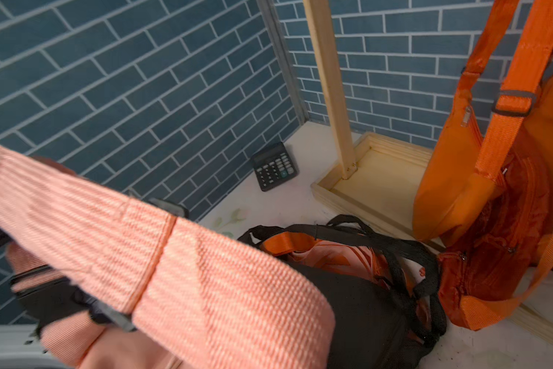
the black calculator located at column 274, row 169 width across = 11.6 centimeters
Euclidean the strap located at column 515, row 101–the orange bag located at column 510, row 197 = 19.5 centimeters
